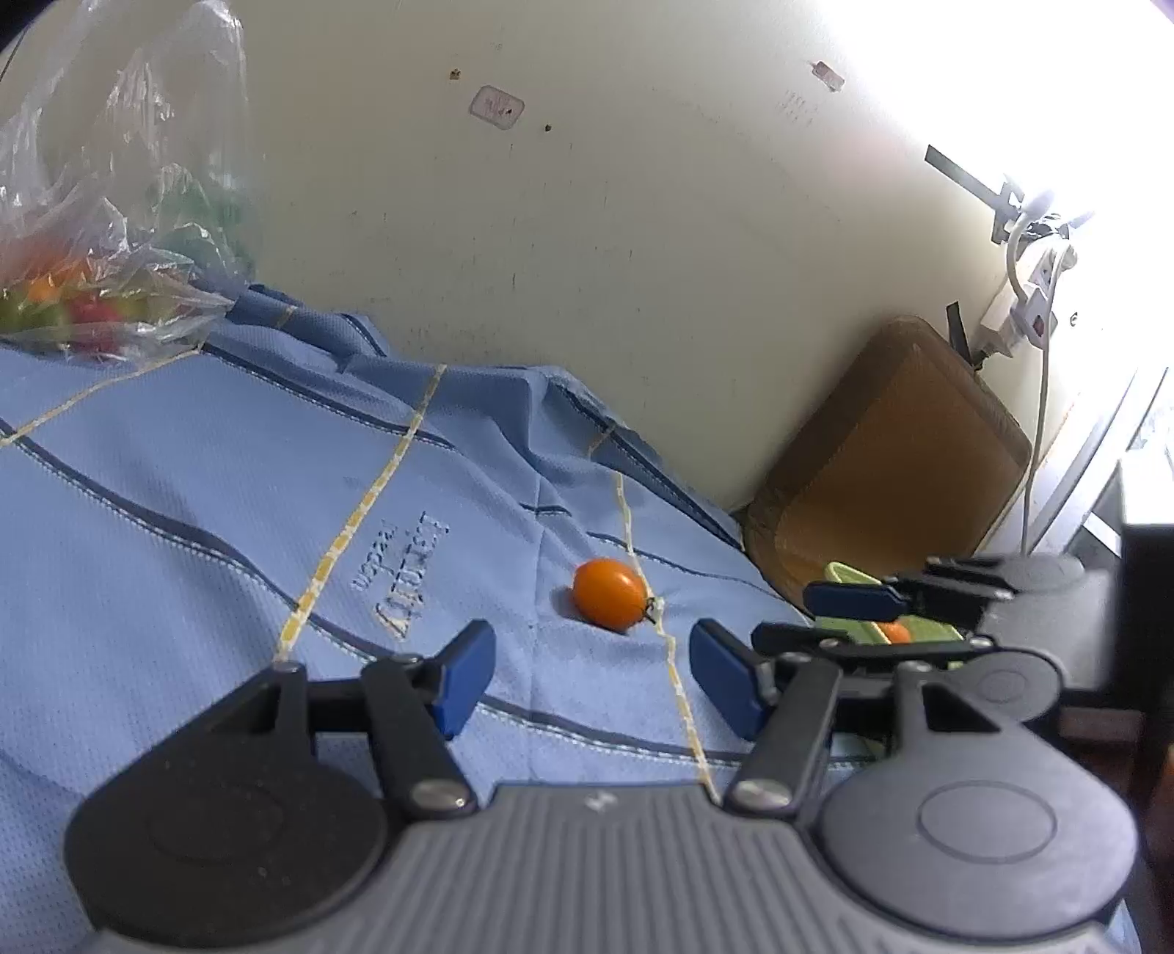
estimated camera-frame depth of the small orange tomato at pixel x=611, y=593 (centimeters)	23.7
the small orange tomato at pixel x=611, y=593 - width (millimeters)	34
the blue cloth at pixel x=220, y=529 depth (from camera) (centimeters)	15.8
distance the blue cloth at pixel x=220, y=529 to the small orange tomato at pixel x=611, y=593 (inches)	6.4
